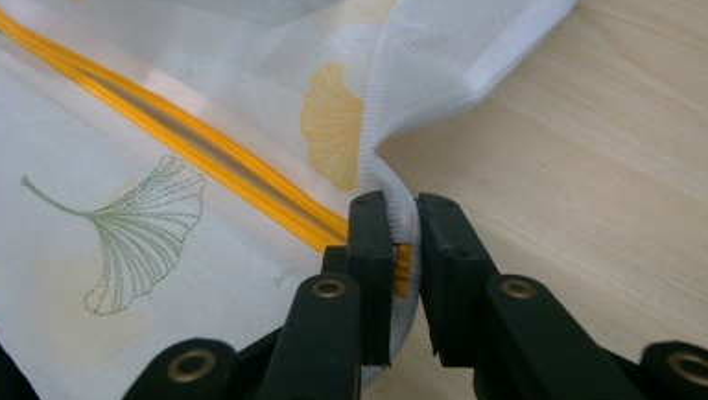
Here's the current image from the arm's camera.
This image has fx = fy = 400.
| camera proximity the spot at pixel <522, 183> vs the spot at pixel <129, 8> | The spot at pixel <522, 183> |
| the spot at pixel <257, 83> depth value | 18.2 centimetres |
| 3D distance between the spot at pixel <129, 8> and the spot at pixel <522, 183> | 20.2 centimetres |
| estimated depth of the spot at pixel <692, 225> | 15.9 centimetres |
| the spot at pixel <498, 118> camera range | 17.6 centimetres |
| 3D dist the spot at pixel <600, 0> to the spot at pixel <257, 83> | 17.1 centimetres |
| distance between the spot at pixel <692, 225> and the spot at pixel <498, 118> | 8.9 centimetres |
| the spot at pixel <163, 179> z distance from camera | 17.3 centimetres |
